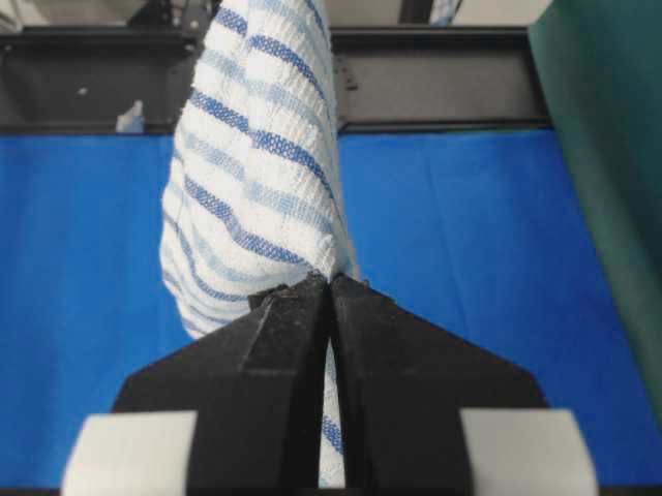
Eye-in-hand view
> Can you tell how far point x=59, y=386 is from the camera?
560 millimetres
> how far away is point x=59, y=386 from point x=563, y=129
585 millimetres
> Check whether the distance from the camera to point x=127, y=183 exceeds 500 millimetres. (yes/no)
Yes
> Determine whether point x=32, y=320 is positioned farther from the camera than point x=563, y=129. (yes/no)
No
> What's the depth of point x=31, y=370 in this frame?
566 millimetres
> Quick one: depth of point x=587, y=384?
600 millimetres
